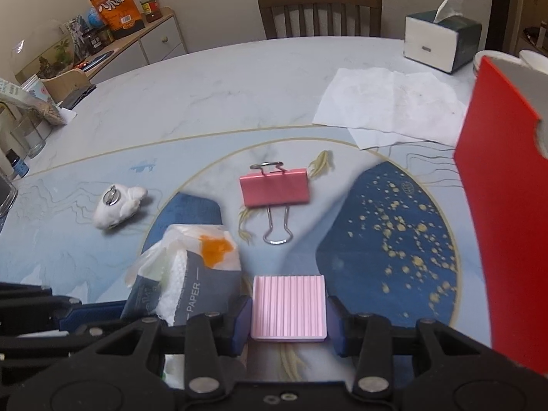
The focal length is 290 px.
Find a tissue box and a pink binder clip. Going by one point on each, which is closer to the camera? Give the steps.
Tissue box: pixel (446, 45), depth: about 29.4 cm
Pink binder clip: pixel (281, 186), depth: about 21.2 cm
Comparison: 21.2 < 29.4
Closer: pink binder clip
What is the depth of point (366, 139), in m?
0.257
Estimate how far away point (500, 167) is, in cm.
15.0
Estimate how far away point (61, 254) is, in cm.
23.2
